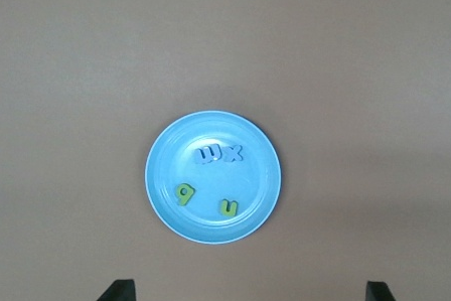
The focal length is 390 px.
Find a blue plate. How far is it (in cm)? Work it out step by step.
Location: (212, 174)
Opposite edges: (145, 177), (280, 177)
Span in pixels = 280 − 145 = 135 px
True span ≈ 19.9 cm
Distance from the camera = focal length × true span / span in pixels = 390 × 19.9 / 135 = 57.5 cm
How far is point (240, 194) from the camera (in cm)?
59.8
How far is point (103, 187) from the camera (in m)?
0.60
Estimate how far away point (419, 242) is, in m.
0.62
